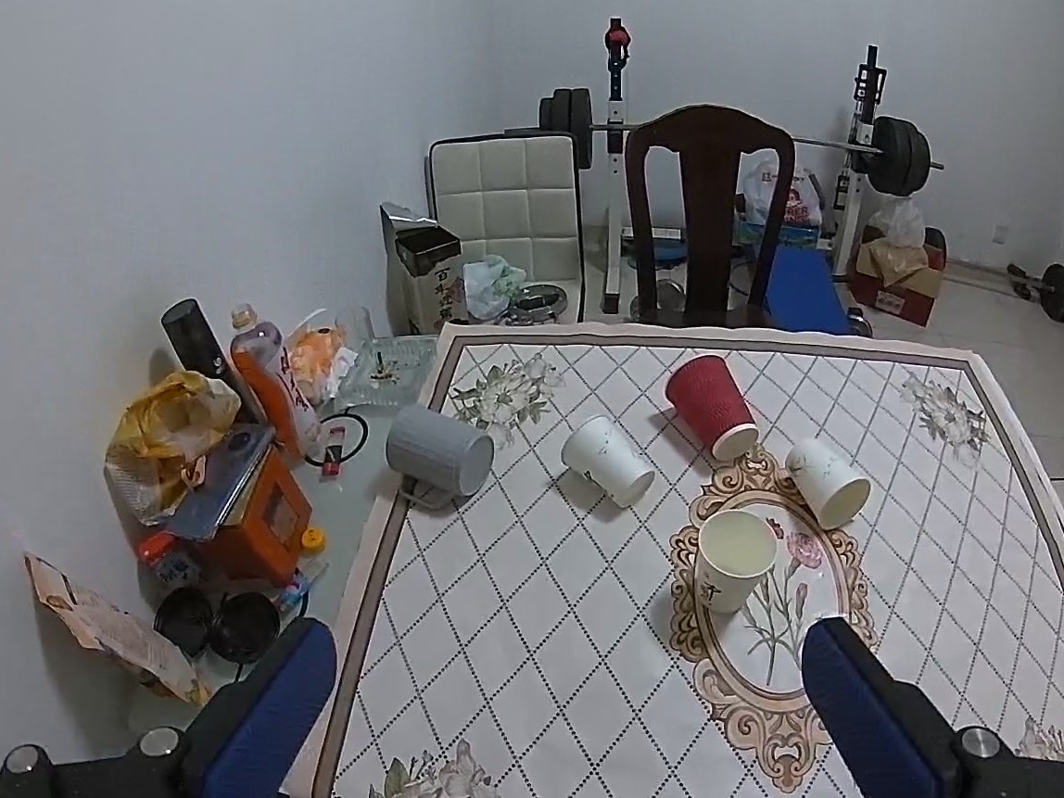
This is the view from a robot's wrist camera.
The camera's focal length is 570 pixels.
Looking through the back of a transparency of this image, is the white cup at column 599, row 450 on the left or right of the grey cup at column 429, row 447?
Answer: Left
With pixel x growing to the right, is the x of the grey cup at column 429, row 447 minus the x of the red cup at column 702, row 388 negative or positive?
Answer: Negative
